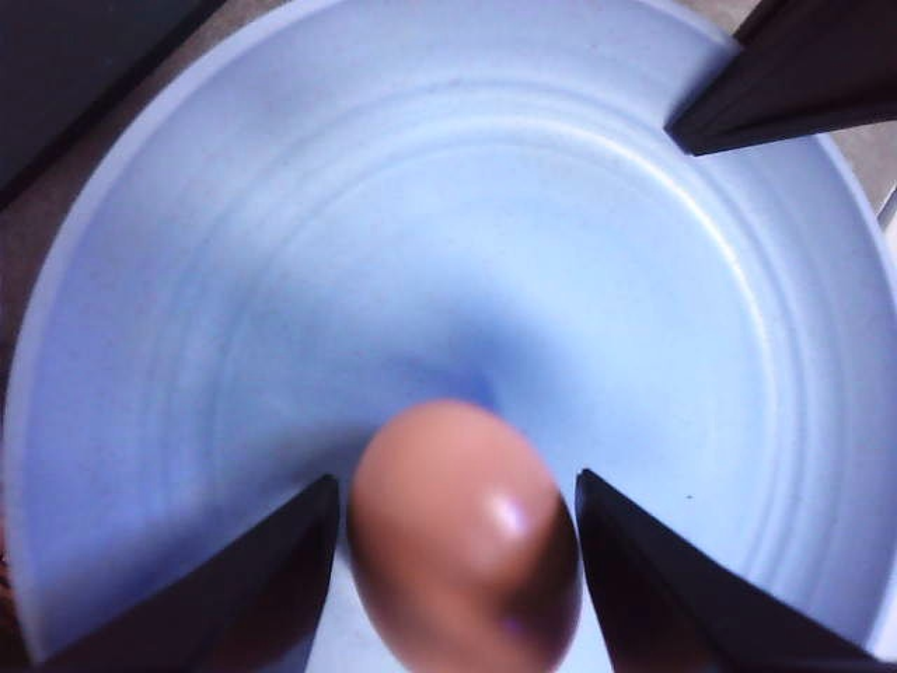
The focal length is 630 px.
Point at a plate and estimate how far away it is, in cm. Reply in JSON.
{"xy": [390, 204], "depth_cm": 16.5}
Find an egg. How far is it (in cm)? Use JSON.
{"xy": [466, 553], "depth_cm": 10.8}
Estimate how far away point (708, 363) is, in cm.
18.1
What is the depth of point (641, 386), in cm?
17.5
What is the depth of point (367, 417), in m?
0.16
